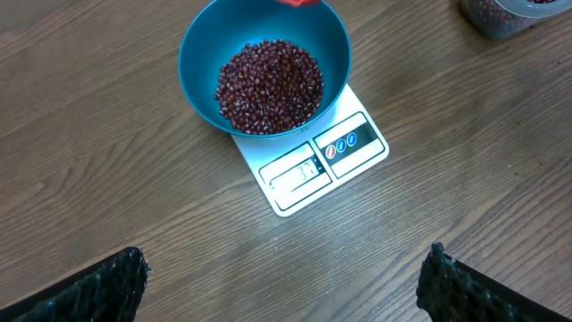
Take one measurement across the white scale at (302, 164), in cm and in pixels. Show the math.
Actual size ≈ 15.0 cm
Opposite edges: (256, 178), (367, 114)
Size in pixels = sqrt((367 - 256)^2 + (178 - 114)^2) = 128 px
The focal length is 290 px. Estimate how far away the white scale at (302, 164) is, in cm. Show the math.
Distance = focal length * actual size / size in pixels = 290 * 15.0 / 128 = 34.0 cm
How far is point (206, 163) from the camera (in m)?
0.362
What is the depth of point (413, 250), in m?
0.323
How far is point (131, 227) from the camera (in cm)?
34.8
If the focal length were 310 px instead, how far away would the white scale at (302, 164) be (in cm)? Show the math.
Distance = focal length * actual size / size in pixels = 310 * 15.0 / 128 = 36.3 cm
